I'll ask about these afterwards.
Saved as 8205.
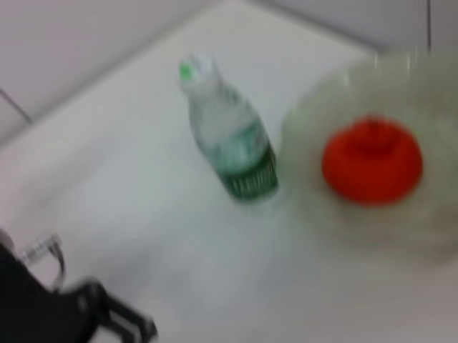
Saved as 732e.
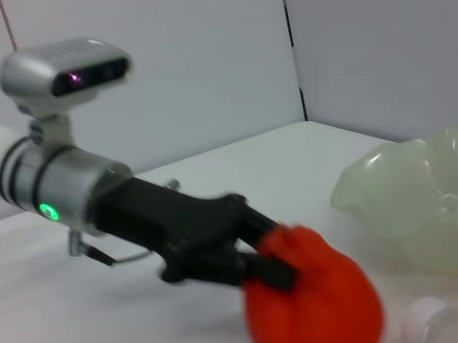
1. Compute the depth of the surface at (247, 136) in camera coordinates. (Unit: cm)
roughly 90.8 cm
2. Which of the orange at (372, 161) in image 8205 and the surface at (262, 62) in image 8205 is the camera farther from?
the surface at (262, 62) in image 8205
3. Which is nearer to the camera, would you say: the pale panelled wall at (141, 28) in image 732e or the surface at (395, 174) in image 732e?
the surface at (395, 174) in image 732e
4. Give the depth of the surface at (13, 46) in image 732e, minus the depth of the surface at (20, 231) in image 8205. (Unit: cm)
22.7 cm
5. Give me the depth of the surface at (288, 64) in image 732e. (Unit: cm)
roughly 90.5 cm
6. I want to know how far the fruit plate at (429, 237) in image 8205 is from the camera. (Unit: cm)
roughly 35.3 cm
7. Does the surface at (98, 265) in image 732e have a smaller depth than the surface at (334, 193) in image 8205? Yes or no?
no
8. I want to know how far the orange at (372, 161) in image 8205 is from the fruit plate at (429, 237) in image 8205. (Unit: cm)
roughly 7.6 cm
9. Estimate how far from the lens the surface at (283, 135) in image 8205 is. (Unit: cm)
roughly 40.6 cm
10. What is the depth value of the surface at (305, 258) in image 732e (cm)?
roughly 35.4 cm
